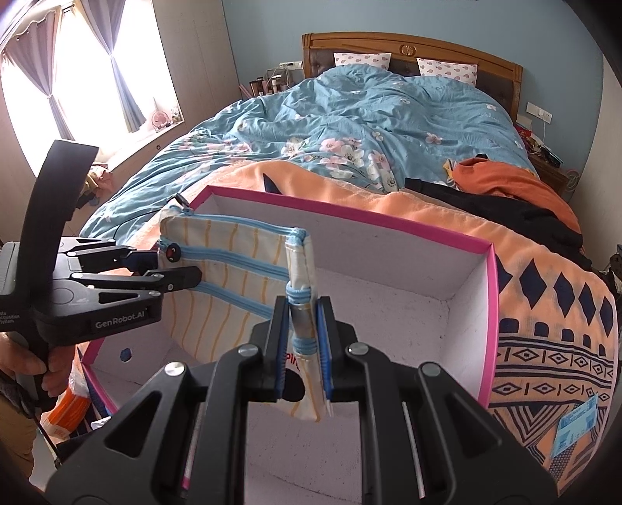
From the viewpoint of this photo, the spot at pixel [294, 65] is 68.0 in away.
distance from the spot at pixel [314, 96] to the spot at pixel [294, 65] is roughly 37.7 in
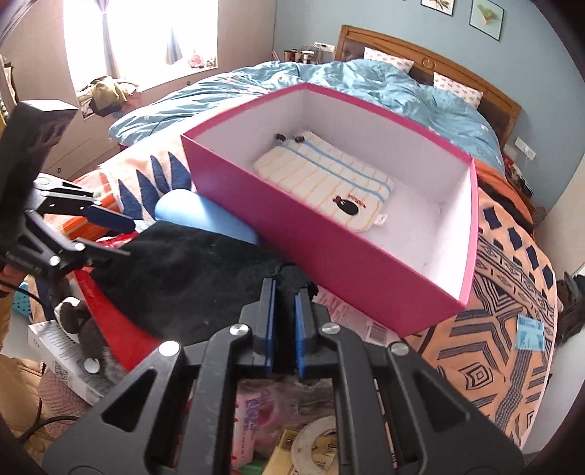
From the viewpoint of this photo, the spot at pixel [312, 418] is 4.6 in away.
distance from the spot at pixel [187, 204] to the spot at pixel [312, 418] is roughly 9.4 in
